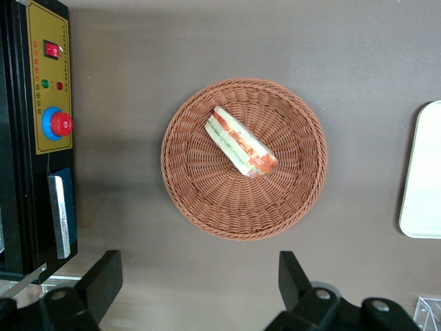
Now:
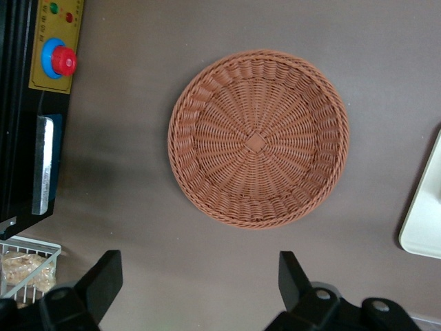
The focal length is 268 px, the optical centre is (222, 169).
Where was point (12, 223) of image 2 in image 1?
[43, 269]
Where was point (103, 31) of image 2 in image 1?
[91, 87]
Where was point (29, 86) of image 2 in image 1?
[37, 153]
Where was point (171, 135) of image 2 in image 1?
[164, 169]
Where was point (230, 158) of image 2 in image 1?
[222, 178]
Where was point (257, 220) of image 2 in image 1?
[256, 231]
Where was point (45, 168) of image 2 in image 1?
[62, 218]
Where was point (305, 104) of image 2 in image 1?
[281, 117]
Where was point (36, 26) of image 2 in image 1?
[33, 103]
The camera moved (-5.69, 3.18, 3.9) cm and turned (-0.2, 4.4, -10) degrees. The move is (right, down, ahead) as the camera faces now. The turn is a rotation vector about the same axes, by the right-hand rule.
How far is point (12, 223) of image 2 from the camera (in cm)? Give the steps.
Match in image 1: (43, 269)
Lens distortion: small
With the camera's turn undone = (43, 269) rotated by (0.2, -4.4, 10) degrees = (-4, 238)
Disparity in x = -4 - 12 = -16 px
Pixels from centre = -4 - 222 = -226 px
Depth = (focal length * move right - pixels from centre * move ahead) / disparity = (268 * (-5.69) - (-226) * 3.9) / (-16) = (-1524.92 - (-881.4)) / (-16) = -643.52 / (-16) = 40.2 cm
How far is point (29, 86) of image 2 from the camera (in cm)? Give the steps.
Match in image 1: (37, 153)
Lens distortion: small
With the camera's turn undone = (37, 153) rotated by (0.2, -4.4, 10) degrees = (11, 115)
Disparity in y = 115 - 86 = 29 px
Pixels from centre = 115 - 169 = -54 px
Depth = (focal length * move down - pixels from centre * move ahead) / disparity = (268 * 3.18 - (-54) * 3.9) / 29 = (852.24 - (-210.6)) / 29 = 1062.84 / 29 = 36.6 cm
